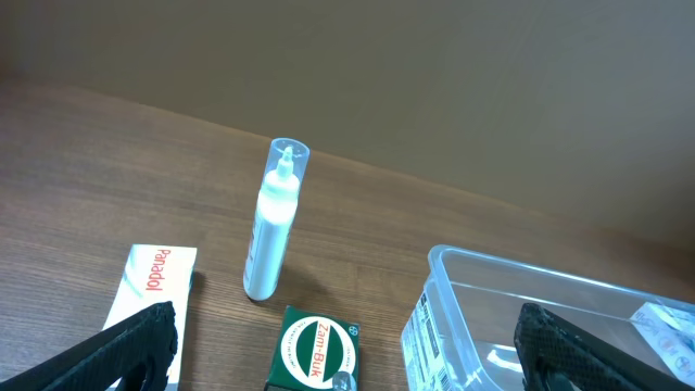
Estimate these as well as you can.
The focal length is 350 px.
In the camera's picture, would you move the gripper up or down to point at the green Zam-Buk box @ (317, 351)?
Answer: Down
Along the gripper's pointing direction, how far is the fingertip plane from the bottle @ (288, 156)?
Answer: 0.171 m
How far to the side of the end effector does the green Zam-Buk box lie?
Answer: Left by 0.022 m
